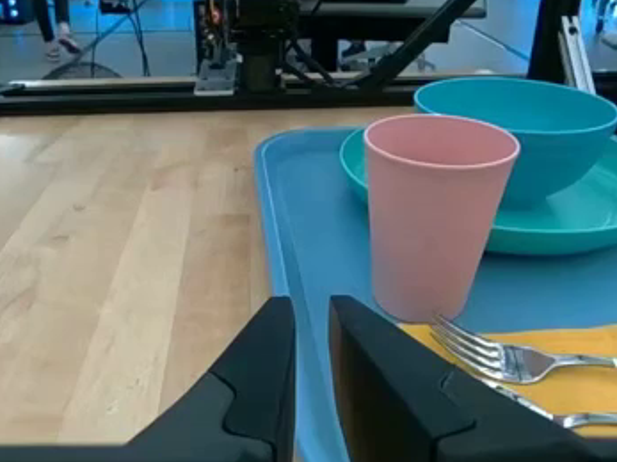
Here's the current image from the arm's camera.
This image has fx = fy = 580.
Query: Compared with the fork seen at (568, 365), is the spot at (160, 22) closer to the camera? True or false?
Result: false
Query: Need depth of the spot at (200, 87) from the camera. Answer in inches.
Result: Close to 29.8 inches.
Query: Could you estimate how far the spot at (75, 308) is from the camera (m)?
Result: It's 0.366 metres away.
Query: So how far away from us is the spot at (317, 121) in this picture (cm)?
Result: 69.9 centimetres from the camera.
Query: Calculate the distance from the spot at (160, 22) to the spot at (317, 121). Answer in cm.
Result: approx 458.7 centimetres
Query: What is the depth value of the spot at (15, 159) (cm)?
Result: 58.2 centimetres, roughly.
